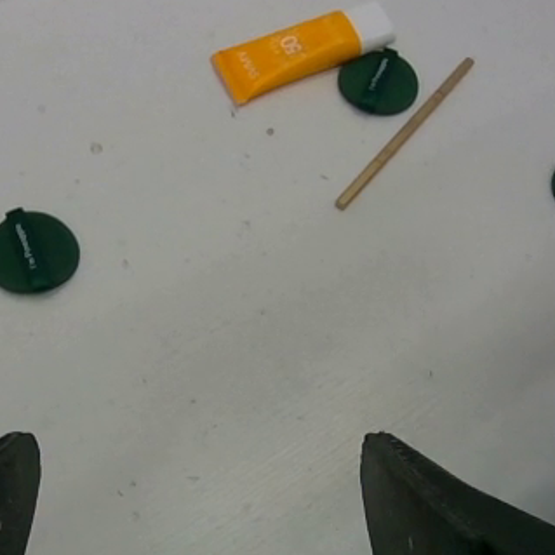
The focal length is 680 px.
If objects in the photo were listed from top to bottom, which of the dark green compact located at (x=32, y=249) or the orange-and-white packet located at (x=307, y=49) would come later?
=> the dark green compact
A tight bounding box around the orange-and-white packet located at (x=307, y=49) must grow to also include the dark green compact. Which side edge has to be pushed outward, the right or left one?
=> left
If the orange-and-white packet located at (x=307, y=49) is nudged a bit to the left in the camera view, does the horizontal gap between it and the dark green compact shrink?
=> yes
